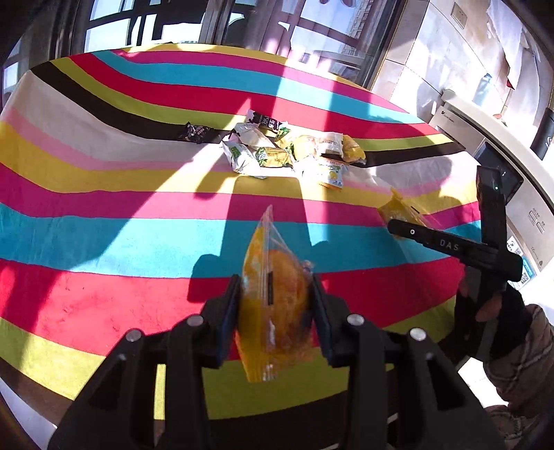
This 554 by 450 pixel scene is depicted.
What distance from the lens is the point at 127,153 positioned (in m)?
0.242

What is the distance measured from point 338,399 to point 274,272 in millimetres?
120

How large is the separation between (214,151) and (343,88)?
38.6 centimetres

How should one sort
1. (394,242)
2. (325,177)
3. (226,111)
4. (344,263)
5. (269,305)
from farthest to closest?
(226,111)
(325,177)
(394,242)
(344,263)
(269,305)

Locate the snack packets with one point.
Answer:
(287, 149)

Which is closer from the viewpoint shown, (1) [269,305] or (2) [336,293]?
(1) [269,305]

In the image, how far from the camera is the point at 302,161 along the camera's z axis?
0.314 m

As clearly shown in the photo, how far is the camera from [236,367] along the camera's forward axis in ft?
0.401

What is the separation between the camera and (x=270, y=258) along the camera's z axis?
10.5 centimetres

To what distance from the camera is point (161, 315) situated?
13.1cm

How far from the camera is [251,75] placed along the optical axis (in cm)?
37.0

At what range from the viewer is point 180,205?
0.683 ft

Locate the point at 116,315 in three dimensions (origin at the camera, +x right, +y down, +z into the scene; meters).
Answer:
(-0.120, 0.066, 0.117)

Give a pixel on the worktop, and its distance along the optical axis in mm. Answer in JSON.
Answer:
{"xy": [104, 242], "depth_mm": 150}

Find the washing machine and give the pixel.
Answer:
(519, 194)

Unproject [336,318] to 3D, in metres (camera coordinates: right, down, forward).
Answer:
(0.025, 0.038, 0.082)

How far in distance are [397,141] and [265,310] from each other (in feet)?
1.703

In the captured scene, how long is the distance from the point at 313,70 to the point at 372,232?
42.7 cm

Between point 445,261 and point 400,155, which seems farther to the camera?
point 400,155

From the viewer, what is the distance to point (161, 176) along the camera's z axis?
0.760 feet
